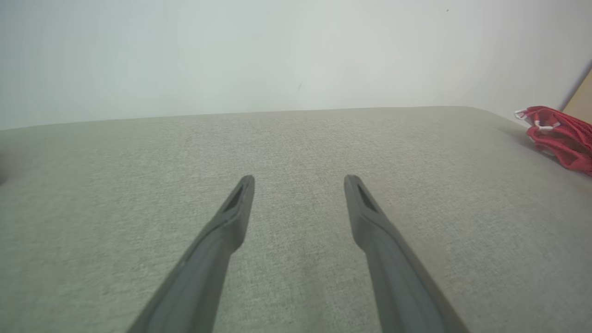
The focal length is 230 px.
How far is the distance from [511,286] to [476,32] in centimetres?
74.4

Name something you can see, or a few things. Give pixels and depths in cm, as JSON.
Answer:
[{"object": "pale wall", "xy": [277, 55], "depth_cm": 48.8}]

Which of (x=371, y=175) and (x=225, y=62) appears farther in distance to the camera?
(x=225, y=62)

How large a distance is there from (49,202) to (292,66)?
0.478 m

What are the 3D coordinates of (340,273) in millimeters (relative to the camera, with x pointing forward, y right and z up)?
(150, 30, -65)

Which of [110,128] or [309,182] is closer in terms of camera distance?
[309,182]

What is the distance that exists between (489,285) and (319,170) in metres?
0.163

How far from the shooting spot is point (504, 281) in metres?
0.159

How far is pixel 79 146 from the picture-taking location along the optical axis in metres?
0.242

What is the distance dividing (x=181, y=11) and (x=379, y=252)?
0.517 m

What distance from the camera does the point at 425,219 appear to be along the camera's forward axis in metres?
0.193

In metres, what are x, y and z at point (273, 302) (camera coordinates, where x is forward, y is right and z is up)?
(0.132, -0.014, -0.076)

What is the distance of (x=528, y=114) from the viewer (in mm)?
348

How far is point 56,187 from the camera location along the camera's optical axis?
18.4cm

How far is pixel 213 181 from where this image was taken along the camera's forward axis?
20.5 centimetres

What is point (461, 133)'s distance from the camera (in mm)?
351

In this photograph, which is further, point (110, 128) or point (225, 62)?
point (225, 62)

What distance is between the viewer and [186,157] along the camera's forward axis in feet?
0.762
